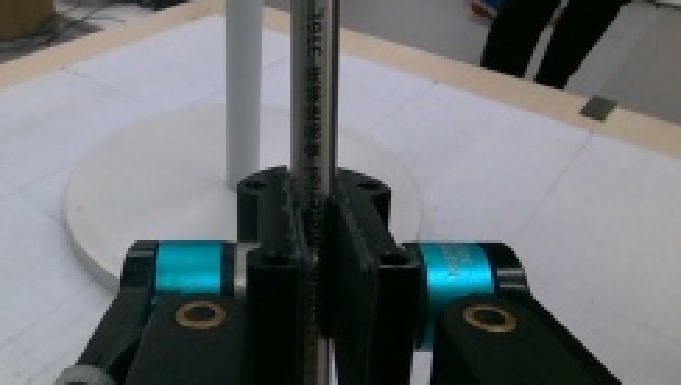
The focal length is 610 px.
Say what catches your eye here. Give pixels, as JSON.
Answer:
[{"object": "steel shank", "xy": [313, 65]}]

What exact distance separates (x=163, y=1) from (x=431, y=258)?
8.343 ft

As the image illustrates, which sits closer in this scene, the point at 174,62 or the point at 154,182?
the point at 154,182

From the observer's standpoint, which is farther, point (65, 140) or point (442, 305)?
point (65, 140)

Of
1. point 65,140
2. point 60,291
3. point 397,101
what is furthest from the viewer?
point 397,101

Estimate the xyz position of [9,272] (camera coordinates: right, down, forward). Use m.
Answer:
(-0.170, 0.041, 0.290)

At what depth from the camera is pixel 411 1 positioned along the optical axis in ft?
9.512

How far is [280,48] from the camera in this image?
1.870 feet

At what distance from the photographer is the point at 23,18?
2076mm

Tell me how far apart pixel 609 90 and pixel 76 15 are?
1970 millimetres

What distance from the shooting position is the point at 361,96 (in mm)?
503

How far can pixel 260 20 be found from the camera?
30.2cm

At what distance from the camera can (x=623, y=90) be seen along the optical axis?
2.220 meters

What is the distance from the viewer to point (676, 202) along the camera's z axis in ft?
1.378

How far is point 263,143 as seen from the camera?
0.400 m

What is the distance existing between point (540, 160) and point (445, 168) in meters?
0.071

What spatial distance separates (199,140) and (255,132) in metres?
0.073

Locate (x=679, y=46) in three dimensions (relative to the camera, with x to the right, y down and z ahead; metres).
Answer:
(1.334, -0.586, 2.637)
